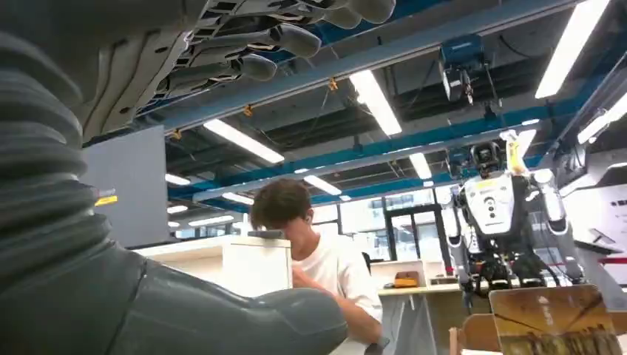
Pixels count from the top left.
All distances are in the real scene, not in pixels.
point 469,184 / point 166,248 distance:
6.5 feet
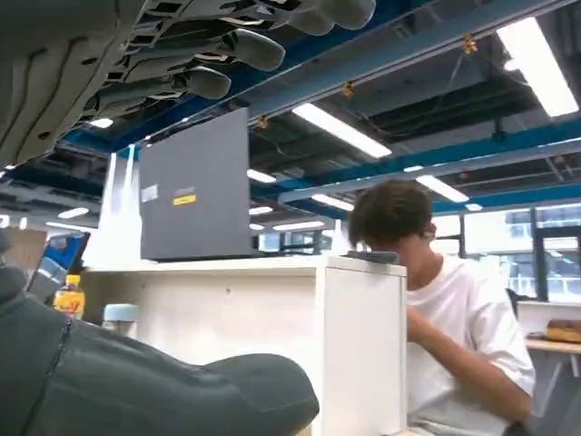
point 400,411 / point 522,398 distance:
1.2 feet
